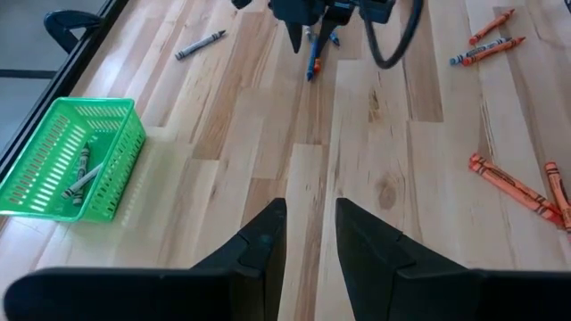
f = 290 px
Operator: If I slice the image with a vertical cut through the gripper, which piece, left or right, would contain the grey-blue crayon at pixel (x=217, y=36)?
Robot: left
Operator: Suppose the image is mirrored across its horizontal midline. Is the green bin at pixel (x=95, y=121) then right or left of centre?
Robot: left
Operator: To close the sideways distance to the grey-blue crayon at pixel (x=217, y=36), should the arm shift right or left as seen by the wrist camera?
Robot: left
